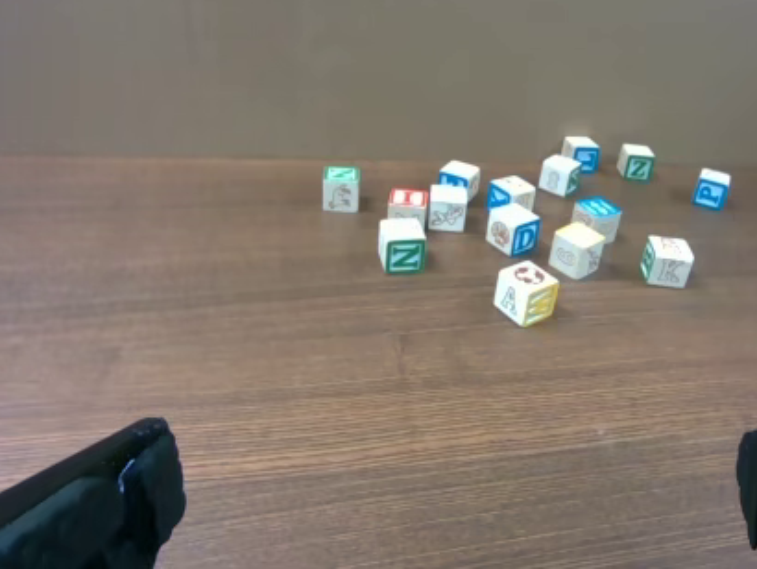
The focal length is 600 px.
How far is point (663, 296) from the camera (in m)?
0.46
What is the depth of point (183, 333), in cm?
36.3
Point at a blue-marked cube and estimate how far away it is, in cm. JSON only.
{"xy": [713, 187], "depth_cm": 60.4}
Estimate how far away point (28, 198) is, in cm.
47.6
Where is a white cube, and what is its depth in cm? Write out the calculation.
Location: (667, 257)
Edge pixels: (643, 259), (691, 265)
Span in the image = √((691 - 643)² + (265 - 259)²) = 48 px
Physical span ≈ 3.6 cm
Distance from the camera = focal length · physical span / span in the image = 600 · 3.6 / 48 = 45.0 cm
